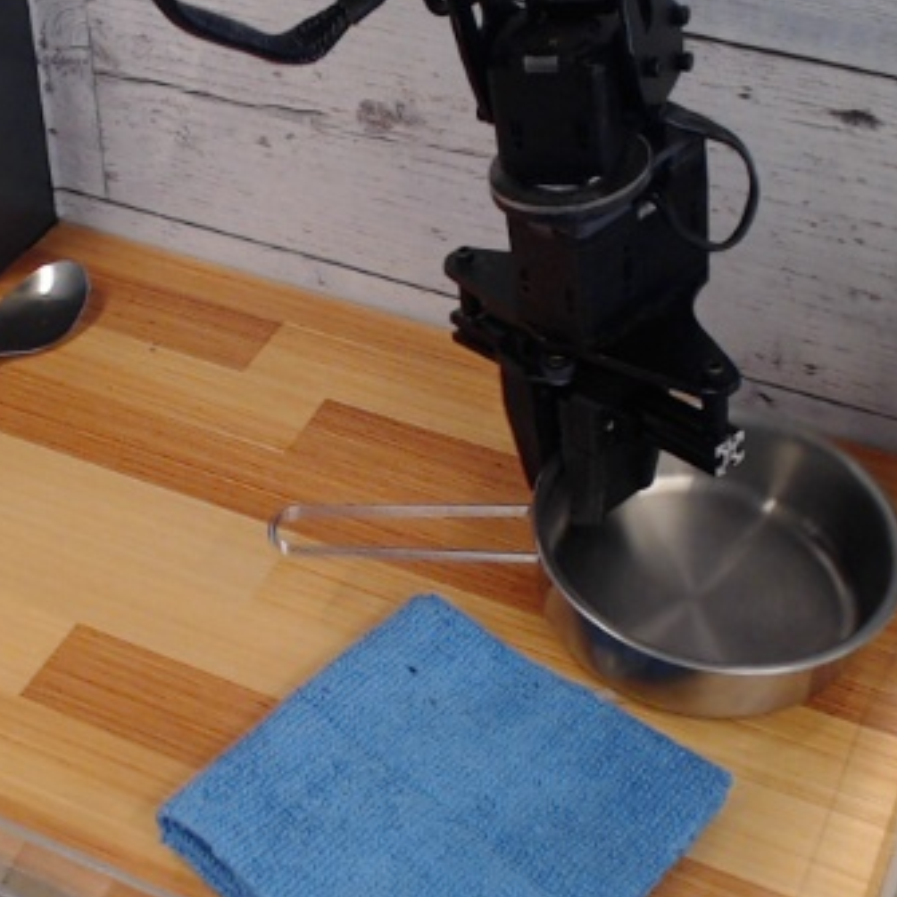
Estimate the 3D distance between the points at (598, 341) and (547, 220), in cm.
4.1
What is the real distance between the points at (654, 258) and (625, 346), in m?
0.03
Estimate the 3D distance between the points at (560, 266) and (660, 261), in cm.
3.0
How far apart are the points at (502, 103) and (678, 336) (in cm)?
7.8
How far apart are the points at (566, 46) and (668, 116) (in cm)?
5.0
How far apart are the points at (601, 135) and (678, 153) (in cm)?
3.4
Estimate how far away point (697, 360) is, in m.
0.41
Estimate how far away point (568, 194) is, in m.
0.40
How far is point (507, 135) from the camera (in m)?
0.40
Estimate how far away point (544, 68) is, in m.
0.38
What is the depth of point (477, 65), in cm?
39.6
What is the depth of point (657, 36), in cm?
38.5
